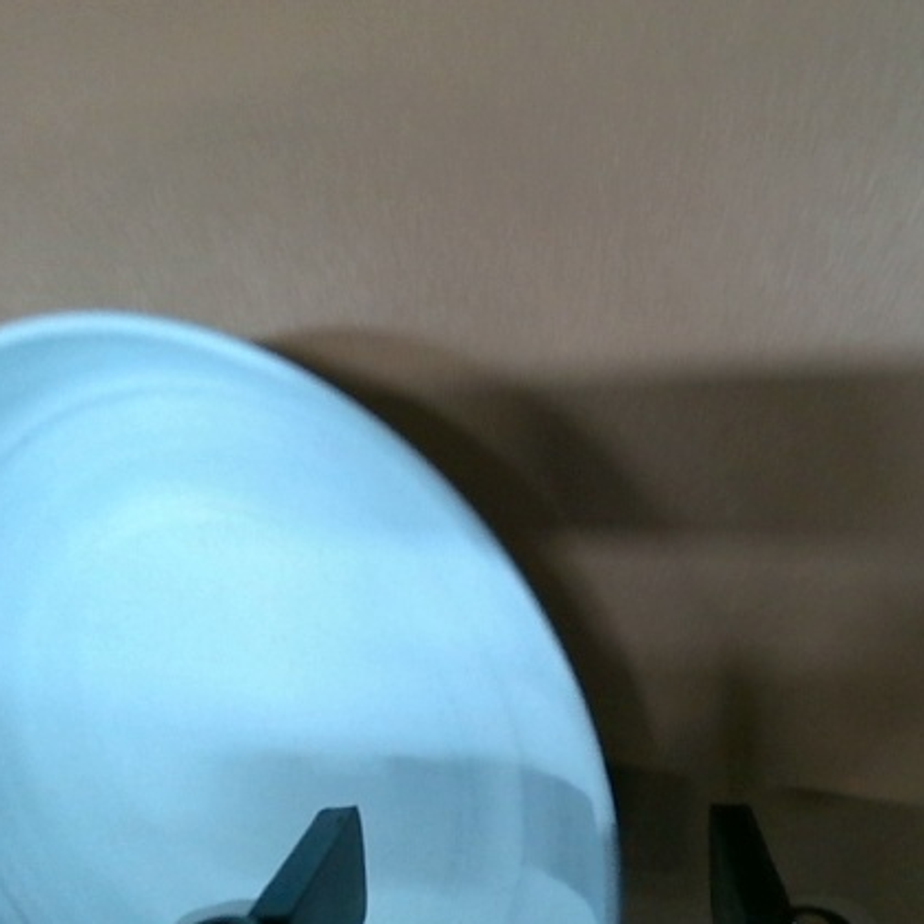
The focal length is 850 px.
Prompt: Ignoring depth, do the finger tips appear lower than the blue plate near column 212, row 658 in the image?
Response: Yes

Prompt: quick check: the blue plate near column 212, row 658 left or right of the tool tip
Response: Left

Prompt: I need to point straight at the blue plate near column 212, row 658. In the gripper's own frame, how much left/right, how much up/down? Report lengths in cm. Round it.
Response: 8 centimeters to the left / 3 centimeters up

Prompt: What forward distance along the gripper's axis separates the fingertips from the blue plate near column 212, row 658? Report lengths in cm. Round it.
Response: 4 centimeters

